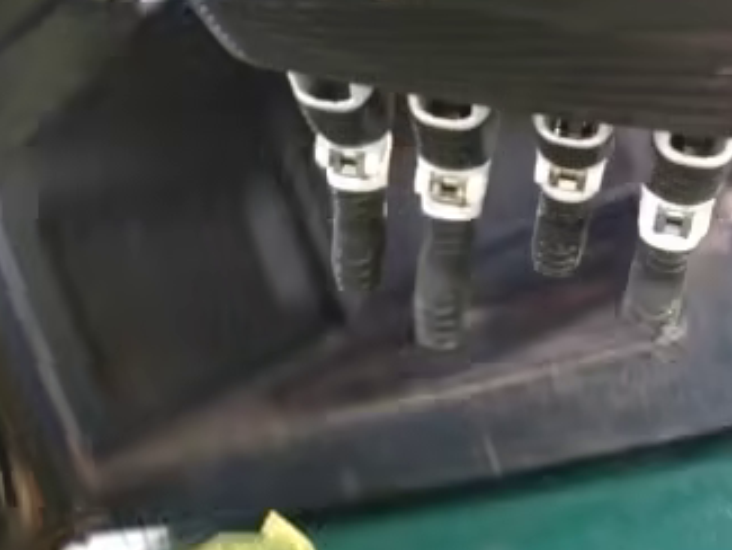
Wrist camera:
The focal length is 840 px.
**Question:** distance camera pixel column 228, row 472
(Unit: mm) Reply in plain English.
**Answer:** Roughly 352 millimetres from the viewpoint.

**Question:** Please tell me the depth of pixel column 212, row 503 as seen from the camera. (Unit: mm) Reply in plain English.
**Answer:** I'd say 362 millimetres.

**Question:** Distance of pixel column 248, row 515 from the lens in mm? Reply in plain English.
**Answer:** It's about 353 millimetres away.

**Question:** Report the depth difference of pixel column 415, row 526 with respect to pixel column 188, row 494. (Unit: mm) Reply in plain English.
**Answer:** Something like -61 millimetres.

